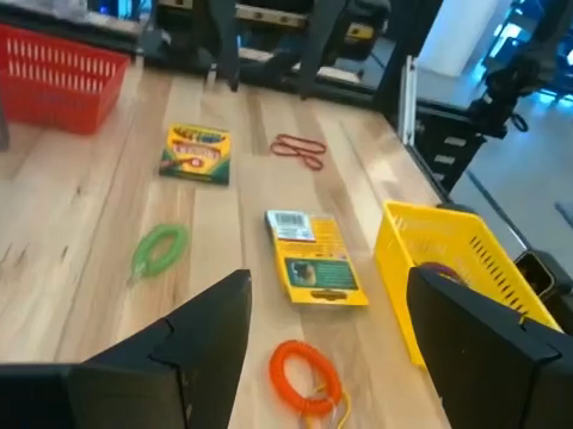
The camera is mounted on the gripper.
Prompt: How much does the wrist need to advance for the fingertips to be even with the orange coil? Round it.
Response: 10 cm

Prompt: How would the gripper need to translate, in its own coordinates, for its tips to touch the red basket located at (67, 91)? Round it.
Response: Left: 24 cm, up: 4 cm, forward: 30 cm

Prompt: Give me the in-plane correction for aiming the gripper at the orange coil. Round it.
Response: Left: 0 cm, down: 14 cm

